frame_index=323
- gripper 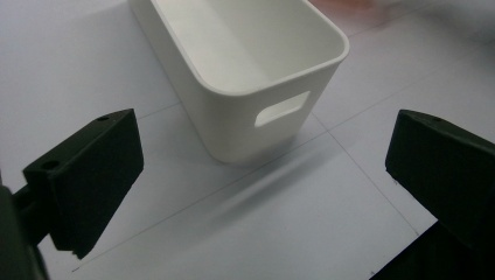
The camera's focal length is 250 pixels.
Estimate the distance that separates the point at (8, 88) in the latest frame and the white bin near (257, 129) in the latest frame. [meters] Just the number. 0.233
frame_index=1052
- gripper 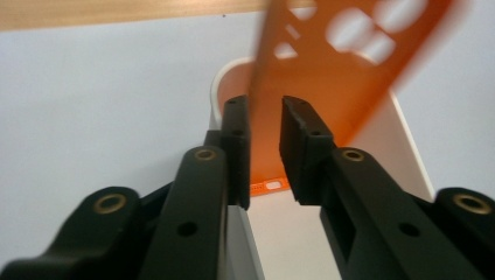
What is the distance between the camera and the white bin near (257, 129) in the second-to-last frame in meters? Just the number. 0.170
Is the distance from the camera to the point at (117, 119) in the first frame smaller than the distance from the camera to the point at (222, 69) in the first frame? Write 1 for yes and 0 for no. 1
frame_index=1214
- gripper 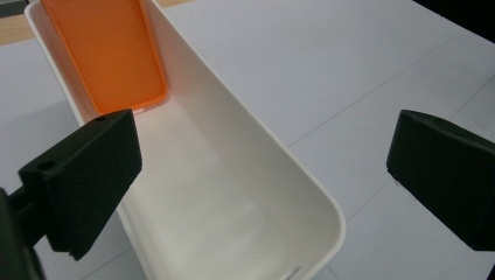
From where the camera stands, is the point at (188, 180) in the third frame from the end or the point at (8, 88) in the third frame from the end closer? point at (188, 180) in the third frame from the end
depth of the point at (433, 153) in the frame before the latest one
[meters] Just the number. 0.247
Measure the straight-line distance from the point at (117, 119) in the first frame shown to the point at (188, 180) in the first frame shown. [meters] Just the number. 0.125
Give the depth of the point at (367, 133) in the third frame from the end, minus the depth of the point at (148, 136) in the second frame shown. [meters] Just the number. 0.044
